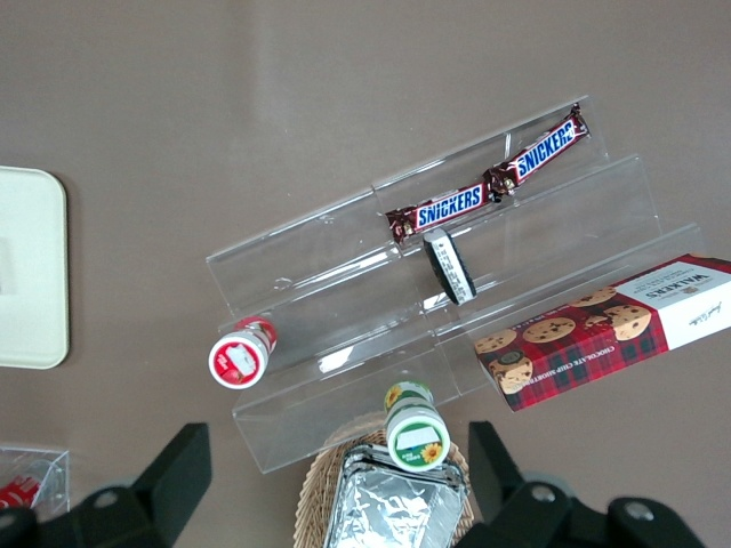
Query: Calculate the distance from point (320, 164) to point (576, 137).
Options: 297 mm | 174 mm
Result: 297 mm
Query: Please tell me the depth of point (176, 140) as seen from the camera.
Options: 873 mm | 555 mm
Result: 555 mm
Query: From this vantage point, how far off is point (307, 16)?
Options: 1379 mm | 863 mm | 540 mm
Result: 540 mm
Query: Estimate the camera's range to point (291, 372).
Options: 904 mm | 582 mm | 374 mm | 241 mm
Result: 582 mm
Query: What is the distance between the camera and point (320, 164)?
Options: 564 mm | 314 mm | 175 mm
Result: 564 mm
